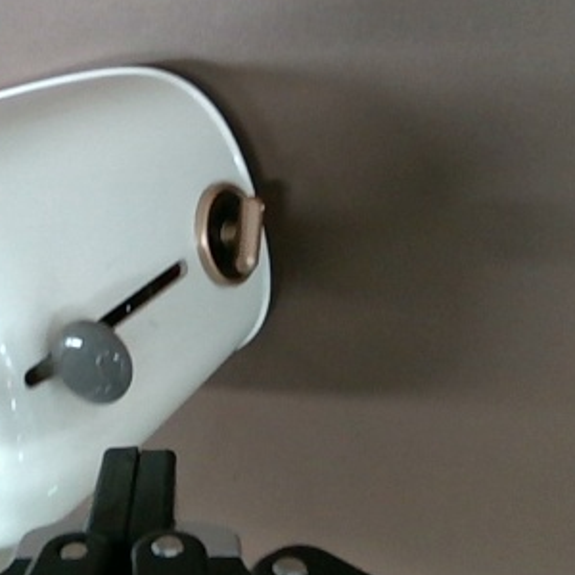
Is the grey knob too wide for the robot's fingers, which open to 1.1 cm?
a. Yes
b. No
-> a
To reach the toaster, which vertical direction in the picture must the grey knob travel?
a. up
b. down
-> a
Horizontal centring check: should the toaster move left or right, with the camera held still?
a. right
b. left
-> a
